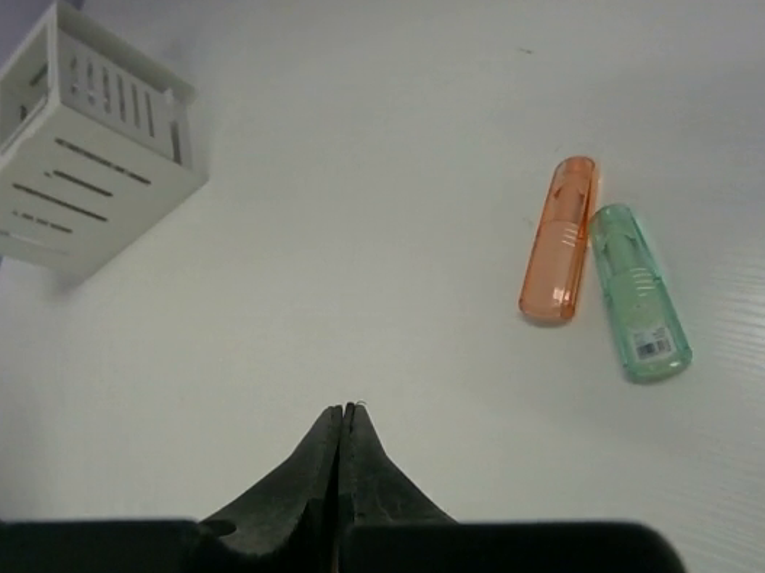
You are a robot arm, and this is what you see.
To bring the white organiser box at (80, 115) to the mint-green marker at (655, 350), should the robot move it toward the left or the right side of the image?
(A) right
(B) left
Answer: A
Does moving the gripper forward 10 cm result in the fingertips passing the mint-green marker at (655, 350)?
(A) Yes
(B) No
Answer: A
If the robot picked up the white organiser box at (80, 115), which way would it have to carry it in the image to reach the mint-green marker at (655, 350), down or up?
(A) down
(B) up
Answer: A
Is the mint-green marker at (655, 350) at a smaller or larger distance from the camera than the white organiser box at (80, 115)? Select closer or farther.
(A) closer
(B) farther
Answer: A
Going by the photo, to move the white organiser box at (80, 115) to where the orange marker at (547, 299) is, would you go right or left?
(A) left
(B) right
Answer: B
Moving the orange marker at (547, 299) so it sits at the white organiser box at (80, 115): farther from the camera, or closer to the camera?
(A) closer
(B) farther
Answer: B
